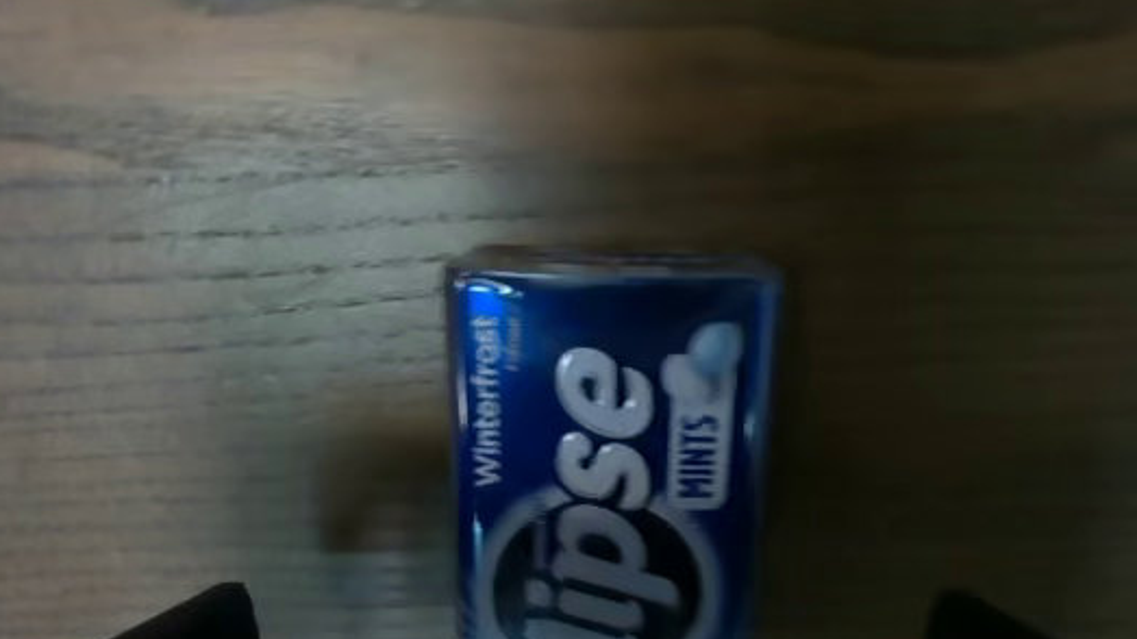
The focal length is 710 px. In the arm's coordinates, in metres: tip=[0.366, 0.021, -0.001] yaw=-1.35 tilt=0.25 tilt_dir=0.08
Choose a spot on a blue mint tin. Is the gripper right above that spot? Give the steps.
Blue mint tin: at (609, 518)
Going straight down, the gripper lands at: (595, 588)
Error right in the image ≈ 0.001 m
Error up in the image ≈ 0.017 m
Image right, in the arm's axes = (cos(yaw), sin(yaw)) = (cos(-1.35), sin(-1.35)) = (0.219, -0.976)
Image up, in the arm's axes = (-sin(yaw), cos(yaw)) = (0.976, 0.219)
Move = error right * image right + error up * image up = 0.001 * (0.219, -0.976) + 0.017 * (0.976, 0.219) = (0.017, 0.003) m
Goal = tip + move = (0.366, 0.021) + (0.017, 0.003) = (0.383, 0.024) m
Distance to move = sqrt(0.017^2 + 0.003^2) = 0.017 m
Lined up (within 0.02 m)? 0.017 < 0.02, so yes
